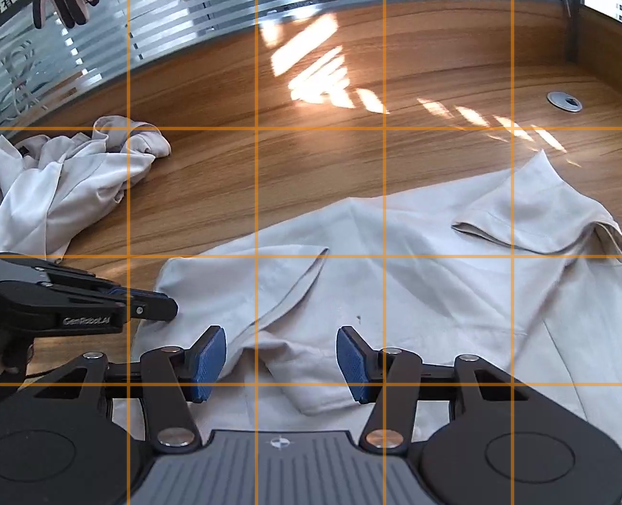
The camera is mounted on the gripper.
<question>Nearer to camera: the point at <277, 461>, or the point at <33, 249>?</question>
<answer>point at <277, 461></answer>
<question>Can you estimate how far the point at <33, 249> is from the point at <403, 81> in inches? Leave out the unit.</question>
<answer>23.1</answer>
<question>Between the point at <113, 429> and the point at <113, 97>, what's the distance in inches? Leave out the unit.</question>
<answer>22.1</answer>
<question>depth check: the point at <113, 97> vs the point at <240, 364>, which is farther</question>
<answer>point at <113, 97></answer>
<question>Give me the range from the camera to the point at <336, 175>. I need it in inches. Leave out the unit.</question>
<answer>14.9</answer>
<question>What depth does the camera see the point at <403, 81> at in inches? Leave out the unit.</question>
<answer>20.0</answer>
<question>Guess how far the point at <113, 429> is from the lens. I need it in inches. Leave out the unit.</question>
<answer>2.0</answer>
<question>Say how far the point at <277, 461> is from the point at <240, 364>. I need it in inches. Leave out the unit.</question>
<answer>8.2</answer>
